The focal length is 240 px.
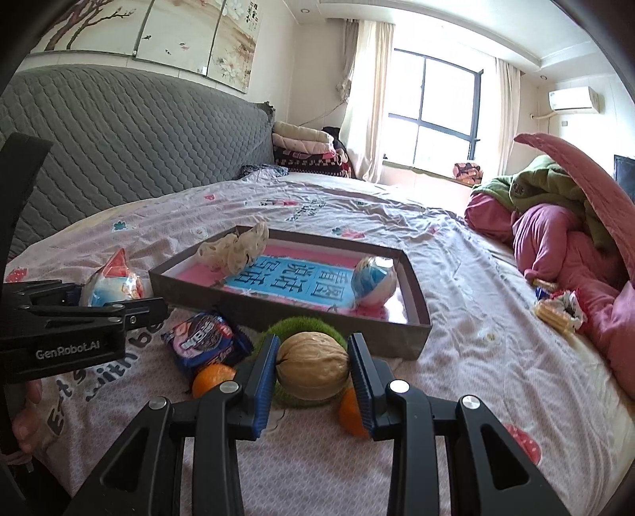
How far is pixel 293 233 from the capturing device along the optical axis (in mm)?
421

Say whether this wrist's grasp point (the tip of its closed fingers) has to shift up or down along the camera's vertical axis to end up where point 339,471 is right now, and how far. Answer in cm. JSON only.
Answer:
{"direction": "down", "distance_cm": 8.2}

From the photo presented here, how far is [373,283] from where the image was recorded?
238 mm

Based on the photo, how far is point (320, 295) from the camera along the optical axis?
0.29m

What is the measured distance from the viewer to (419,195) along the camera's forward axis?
2.67 metres

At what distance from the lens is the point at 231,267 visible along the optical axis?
0.30m

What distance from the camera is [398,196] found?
125.3 centimetres

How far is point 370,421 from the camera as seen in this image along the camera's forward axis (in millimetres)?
65

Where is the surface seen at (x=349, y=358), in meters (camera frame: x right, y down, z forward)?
(0.015, 0.036, 0.103)

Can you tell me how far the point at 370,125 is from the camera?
2.29 m

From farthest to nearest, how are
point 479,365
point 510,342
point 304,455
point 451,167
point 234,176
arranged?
1. point 451,167
2. point 234,176
3. point 510,342
4. point 479,365
5. point 304,455

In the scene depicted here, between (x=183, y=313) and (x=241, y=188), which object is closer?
(x=183, y=313)

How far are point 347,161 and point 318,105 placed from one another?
33.67 inches

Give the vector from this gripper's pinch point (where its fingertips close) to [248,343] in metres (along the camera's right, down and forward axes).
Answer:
(-0.053, 0.015, 0.053)

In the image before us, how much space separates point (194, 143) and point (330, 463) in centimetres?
123.7

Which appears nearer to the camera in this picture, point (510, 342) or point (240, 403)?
point (240, 403)

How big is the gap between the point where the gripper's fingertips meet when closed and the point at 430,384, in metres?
0.12

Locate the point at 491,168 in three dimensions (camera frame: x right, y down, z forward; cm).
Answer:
(210.0, -130.2, 212.3)

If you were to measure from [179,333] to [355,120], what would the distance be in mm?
2855

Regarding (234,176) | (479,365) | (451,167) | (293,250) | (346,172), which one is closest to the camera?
(479,365)

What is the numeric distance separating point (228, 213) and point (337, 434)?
54.5 cm

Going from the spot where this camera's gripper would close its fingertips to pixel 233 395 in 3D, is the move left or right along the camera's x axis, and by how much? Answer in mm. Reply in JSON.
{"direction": "left", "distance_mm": 27}

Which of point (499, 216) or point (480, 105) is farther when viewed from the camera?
point (480, 105)

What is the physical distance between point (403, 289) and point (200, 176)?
3.592 ft

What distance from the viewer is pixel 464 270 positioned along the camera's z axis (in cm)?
42.4

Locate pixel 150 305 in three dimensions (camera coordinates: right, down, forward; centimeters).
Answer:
(-11.0, 1.9, 13.5)

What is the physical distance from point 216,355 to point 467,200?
10.720 ft
